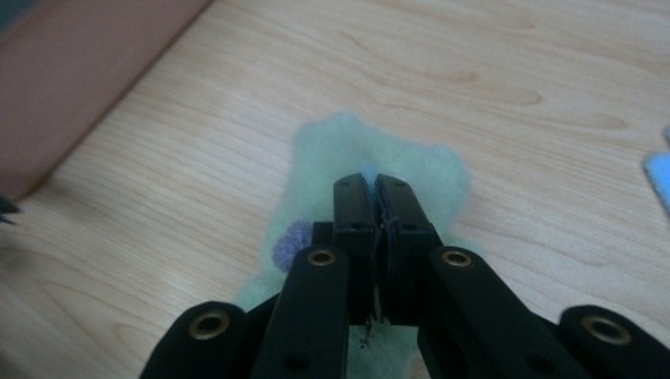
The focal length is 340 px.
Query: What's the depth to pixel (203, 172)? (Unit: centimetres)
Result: 20.2 centimetres
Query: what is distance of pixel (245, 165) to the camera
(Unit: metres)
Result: 0.203 metres
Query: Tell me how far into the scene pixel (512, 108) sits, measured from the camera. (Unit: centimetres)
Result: 21.4 centimetres
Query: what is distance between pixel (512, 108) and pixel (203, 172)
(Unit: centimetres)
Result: 19.4 centimetres
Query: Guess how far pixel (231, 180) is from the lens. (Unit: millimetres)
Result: 199 millimetres
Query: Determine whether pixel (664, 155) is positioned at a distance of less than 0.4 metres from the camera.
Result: yes
